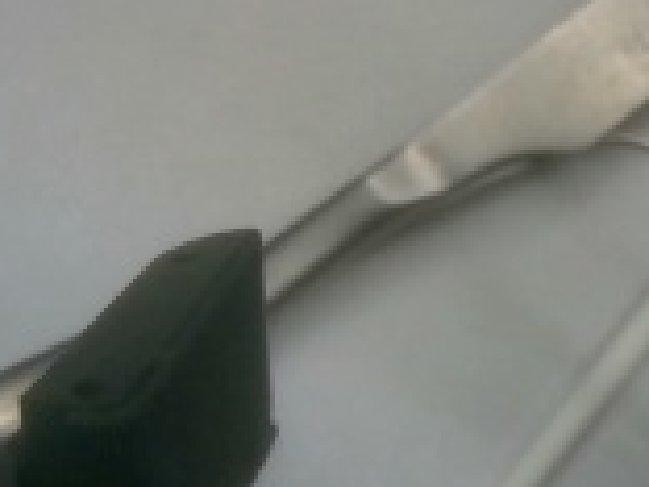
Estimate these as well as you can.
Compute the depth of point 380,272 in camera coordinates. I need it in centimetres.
Looks like 17.1 centimetres.
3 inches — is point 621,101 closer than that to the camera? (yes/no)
no
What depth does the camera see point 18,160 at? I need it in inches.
Somewhere near 7.6 inches.
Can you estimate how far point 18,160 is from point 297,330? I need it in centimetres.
I'd say 6.7 centimetres.
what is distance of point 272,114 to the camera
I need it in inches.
The camera is 7.2 inches from point 272,114.
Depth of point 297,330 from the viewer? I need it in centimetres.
Around 17.3 centimetres.
